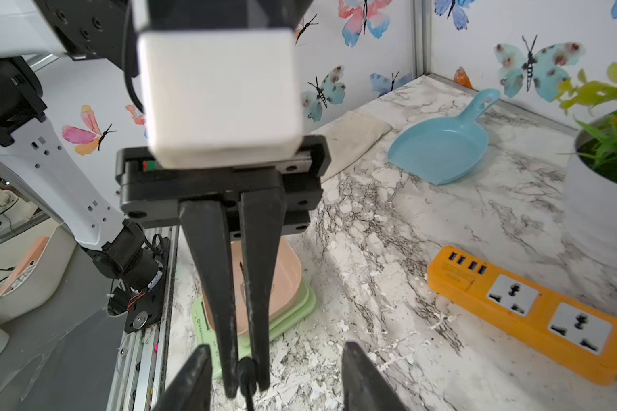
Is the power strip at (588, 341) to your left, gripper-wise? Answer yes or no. No
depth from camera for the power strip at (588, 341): The power strip at (588, 341) sits about 237mm away.
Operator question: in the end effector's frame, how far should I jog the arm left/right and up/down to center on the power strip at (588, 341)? Move 279mm to the right and 117mm down.
